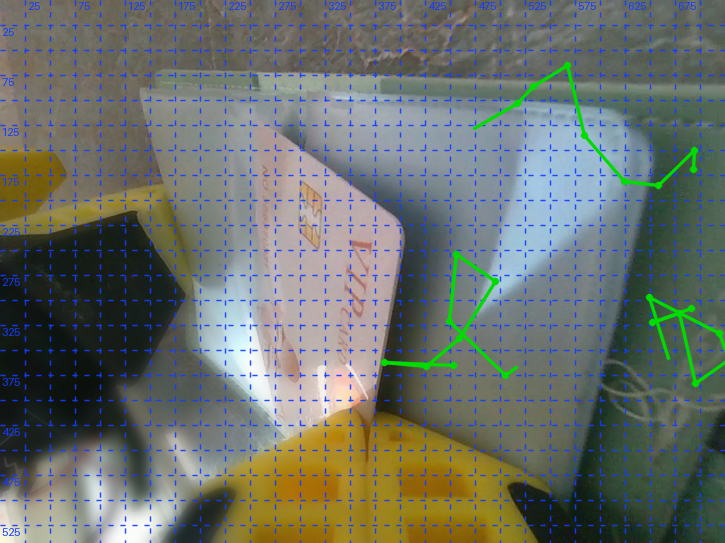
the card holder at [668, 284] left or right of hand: right
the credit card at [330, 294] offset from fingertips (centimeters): 0.8 to the left / 3.0 up / 0.7 forward
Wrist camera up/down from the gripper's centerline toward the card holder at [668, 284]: up
